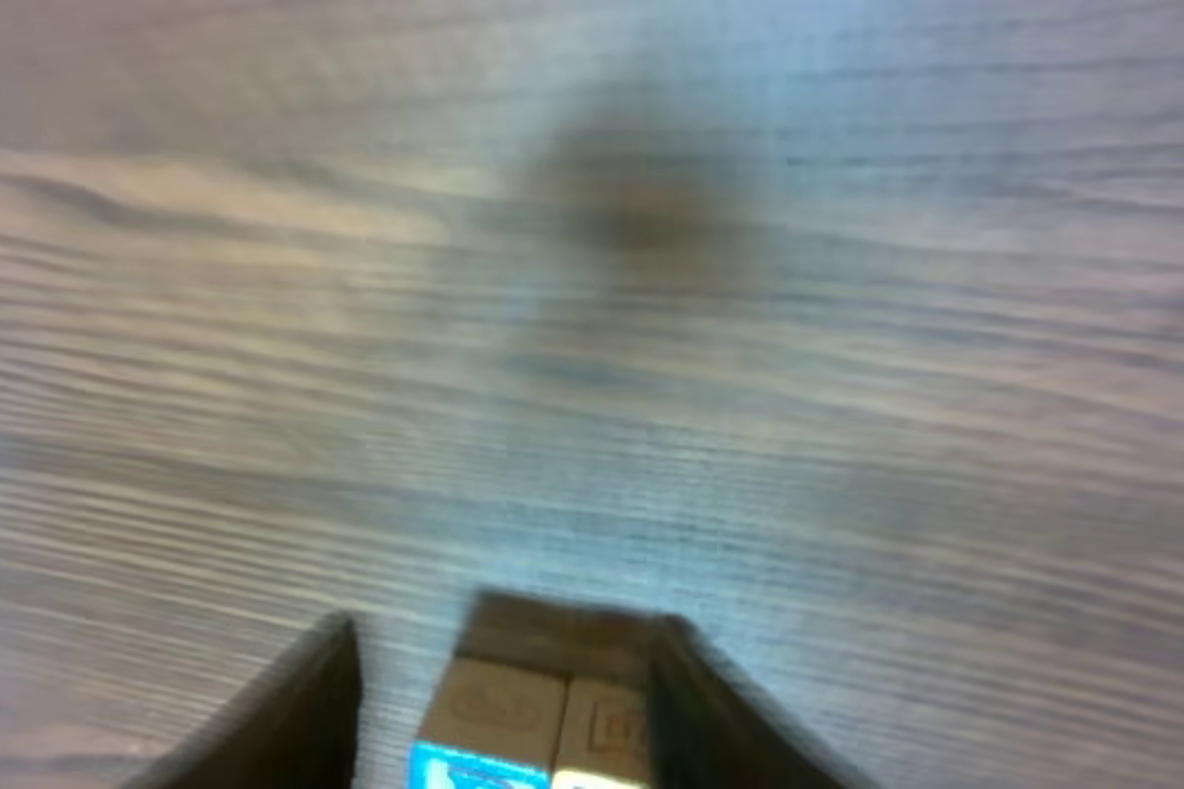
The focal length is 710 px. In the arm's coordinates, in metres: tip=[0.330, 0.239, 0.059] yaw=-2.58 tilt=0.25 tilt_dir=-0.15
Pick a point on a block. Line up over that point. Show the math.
Block: pixel (490, 733)
Going straight down, the gripper lands at: (557, 471)
Offset right in the picture: about -0.010 m
Offset up in the picture: about -0.054 m
Picture right, in the arm's axes = (cos(yaw), sin(yaw)) = (cos(-2.58), sin(-2.58)) = (-0.846, -0.533)
Picture up, in the arm's axes = (-sin(yaw), cos(yaw)) = (0.533, -0.846)
Move = offset right * picture right + offset up * picture up = -0.010 * (-0.846, -0.533) + (-0.054) * (0.533, -0.846) = (-0.020, 0.051) m
Target = tip + move = (0.330, 0.239) + (-0.020, 0.051) = (0.310, 0.290) m
Distance to move = sqrt((-0.020)^2 + 0.051^2) = 0.055 m
Lined up already (within 0.02 m)? 0.055 >= 0.02, so no
